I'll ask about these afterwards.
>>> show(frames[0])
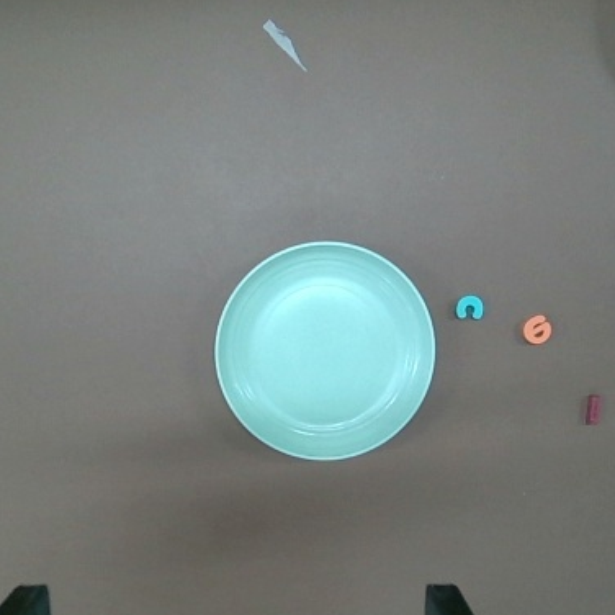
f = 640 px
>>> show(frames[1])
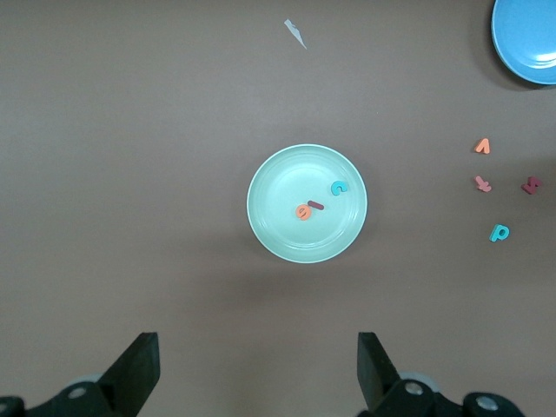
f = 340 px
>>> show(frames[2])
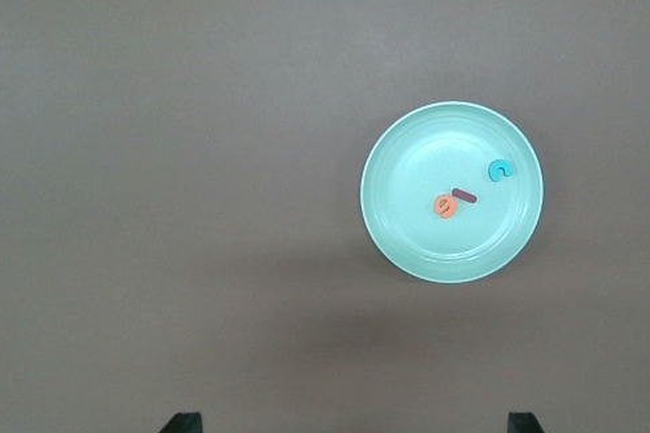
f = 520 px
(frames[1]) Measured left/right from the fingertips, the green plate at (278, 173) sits 0.006 meters to the right.
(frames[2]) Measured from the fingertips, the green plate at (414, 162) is 0.432 meters away.
